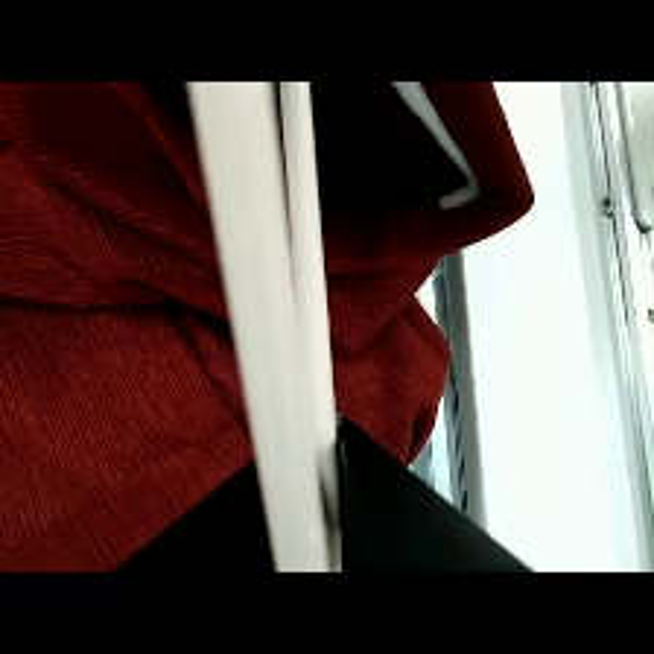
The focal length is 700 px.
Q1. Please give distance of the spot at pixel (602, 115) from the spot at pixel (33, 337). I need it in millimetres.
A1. 276 millimetres

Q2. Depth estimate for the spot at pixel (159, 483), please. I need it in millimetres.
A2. 213 millimetres

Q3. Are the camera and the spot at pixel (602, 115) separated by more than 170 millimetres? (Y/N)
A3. Y

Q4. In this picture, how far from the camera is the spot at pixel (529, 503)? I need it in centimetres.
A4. 29.8 centimetres

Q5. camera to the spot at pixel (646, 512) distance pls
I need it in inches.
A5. 12.3 inches

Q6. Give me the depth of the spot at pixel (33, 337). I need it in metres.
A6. 0.214 metres

